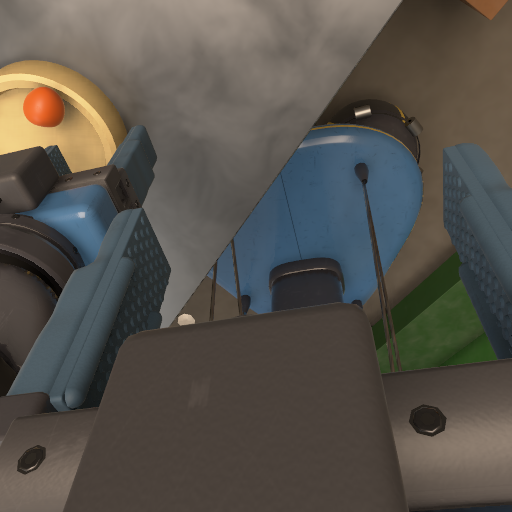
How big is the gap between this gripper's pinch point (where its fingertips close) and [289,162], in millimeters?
827

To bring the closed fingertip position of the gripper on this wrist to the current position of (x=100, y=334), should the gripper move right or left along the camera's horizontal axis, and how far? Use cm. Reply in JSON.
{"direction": "left", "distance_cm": 4.9}

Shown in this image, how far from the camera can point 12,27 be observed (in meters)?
0.347

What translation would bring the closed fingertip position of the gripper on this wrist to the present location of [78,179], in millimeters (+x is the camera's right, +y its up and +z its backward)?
(-112, 29, -109)

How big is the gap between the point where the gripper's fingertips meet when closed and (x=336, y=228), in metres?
0.916

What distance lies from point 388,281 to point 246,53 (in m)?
1.244

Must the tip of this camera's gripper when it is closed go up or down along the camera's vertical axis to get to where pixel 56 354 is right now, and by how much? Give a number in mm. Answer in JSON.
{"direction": "down", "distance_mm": 36}

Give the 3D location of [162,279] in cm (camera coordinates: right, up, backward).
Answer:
(-3.2, -0.8, -16.3)

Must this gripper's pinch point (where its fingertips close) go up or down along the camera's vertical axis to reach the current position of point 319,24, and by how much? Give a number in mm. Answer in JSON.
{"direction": "up", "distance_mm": 150}

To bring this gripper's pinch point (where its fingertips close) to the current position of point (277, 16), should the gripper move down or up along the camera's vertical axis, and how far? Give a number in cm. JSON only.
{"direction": "up", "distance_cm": 15.5}

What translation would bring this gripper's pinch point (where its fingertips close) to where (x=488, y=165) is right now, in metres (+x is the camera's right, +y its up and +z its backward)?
(0.050, 0.010, 0.031)

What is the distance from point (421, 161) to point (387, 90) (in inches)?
8.60

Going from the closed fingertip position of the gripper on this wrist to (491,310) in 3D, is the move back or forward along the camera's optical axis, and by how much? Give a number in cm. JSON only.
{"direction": "back", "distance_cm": 4.1}

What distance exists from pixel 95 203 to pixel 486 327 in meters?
0.193

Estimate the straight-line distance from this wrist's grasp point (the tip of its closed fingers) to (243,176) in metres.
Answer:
0.264

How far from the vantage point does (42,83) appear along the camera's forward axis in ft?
1.126

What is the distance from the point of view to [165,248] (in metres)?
0.467

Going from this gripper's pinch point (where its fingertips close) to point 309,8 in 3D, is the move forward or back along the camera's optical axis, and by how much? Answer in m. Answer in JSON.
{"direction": "forward", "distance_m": 0.173}

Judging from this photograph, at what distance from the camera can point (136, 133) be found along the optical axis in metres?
0.333

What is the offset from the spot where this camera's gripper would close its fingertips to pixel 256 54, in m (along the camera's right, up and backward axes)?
(-0.012, 0.135, -0.194)
